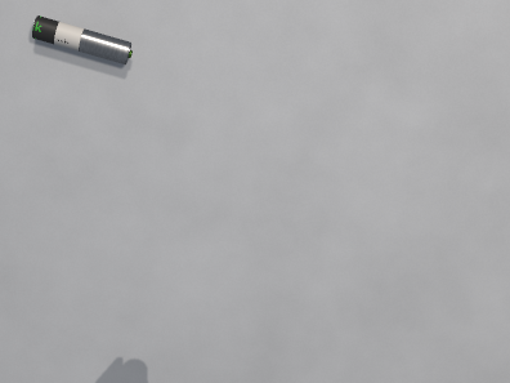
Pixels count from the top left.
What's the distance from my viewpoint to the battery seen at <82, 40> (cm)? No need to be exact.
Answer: 27 centimetres
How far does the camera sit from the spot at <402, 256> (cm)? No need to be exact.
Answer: 32 centimetres
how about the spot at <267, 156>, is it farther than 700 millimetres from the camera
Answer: no
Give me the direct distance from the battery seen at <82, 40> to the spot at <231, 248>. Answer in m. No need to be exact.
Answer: 0.12 metres
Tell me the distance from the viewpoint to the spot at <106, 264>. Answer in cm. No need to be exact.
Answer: 30 centimetres
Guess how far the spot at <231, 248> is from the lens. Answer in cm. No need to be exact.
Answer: 31 centimetres
